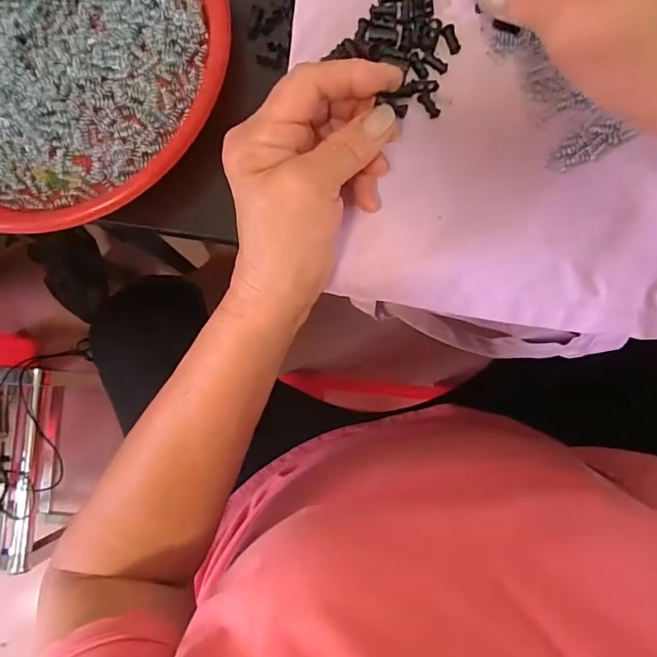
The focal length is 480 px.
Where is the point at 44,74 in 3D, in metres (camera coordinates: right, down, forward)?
(-0.183, -0.163, 0.300)

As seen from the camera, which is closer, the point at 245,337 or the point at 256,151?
the point at 256,151

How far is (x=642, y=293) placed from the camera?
285mm

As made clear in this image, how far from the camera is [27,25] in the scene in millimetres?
304

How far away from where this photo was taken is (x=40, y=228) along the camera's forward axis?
0.28 m

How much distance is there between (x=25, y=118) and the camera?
0.977 feet

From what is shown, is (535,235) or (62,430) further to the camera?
(62,430)

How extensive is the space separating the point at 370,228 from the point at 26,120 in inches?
9.08

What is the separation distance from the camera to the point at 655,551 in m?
0.22

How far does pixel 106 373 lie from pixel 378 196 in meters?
0.44

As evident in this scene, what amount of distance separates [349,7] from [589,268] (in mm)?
216

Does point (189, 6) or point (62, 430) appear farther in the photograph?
point (62, 430)

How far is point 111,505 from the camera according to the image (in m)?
0.28

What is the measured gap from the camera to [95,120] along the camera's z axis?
30.4 cm

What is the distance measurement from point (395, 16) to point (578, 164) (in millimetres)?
144

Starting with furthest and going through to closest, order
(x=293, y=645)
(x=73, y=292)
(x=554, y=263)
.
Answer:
(x=73, y=292) > (x=554, y=263) > (x=293, y=645)

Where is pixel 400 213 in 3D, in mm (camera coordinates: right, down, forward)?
(42, -70, 296)

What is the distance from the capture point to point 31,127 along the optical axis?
298 mm

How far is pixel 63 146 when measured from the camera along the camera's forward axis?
0.30 metres

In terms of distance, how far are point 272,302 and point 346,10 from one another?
19.9cm

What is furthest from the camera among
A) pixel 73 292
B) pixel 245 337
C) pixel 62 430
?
pixel 62 430

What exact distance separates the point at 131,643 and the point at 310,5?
37.1 cm

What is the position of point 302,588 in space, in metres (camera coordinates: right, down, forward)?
(-0.012, 0.113, 0.210)
